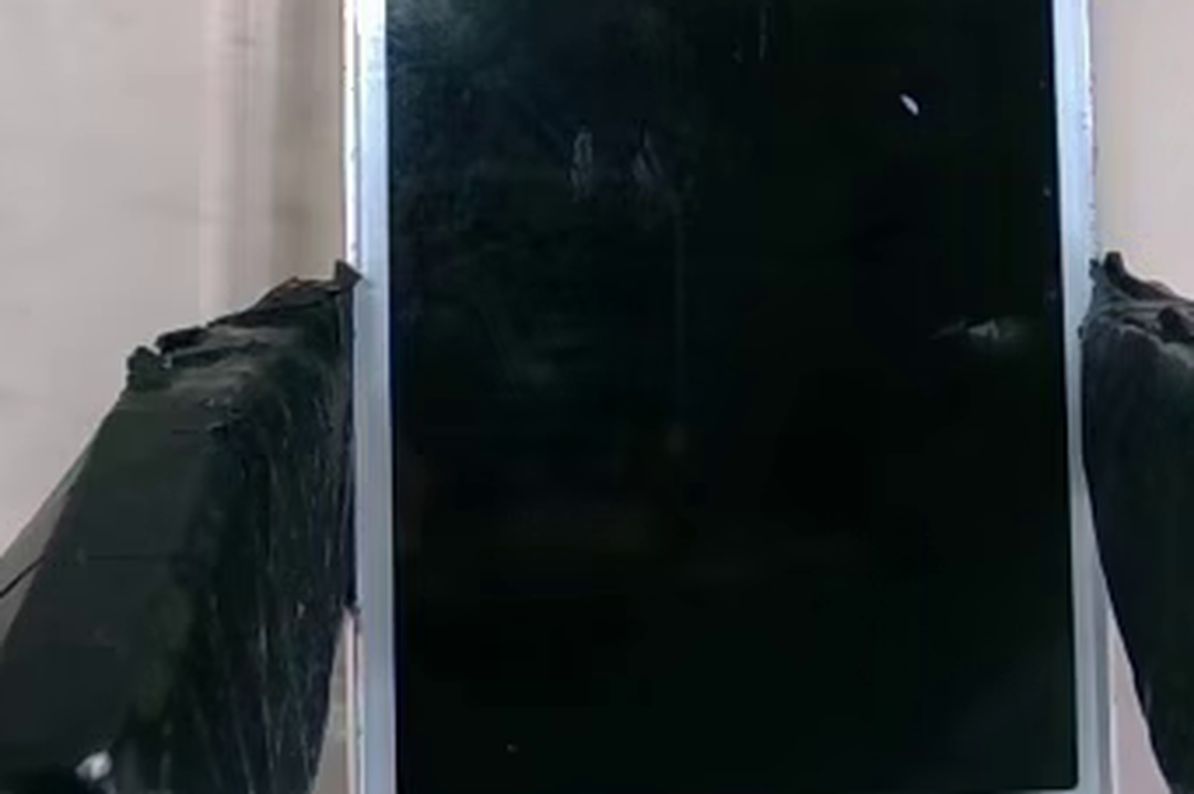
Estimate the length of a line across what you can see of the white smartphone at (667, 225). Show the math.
True size ~ 5.2 cm
Endpoints: (347, 232), (1090, 216)
Size in pixels = sqrt((1090 - 347)**2 + (232 - 216)**2) = 743 px
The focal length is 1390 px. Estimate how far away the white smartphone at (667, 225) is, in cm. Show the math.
Depth = focal length * true size / size in pixels = 1390 * 5.2 / 743 = 9.7 cm
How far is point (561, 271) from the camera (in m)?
0.095
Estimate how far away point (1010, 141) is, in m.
0.098
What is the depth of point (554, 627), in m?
0.093
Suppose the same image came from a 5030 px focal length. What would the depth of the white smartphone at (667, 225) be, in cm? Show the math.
Depth = focal length * true size / size in pixels = 5030 * 5.2 / 743 = 35.2 cm
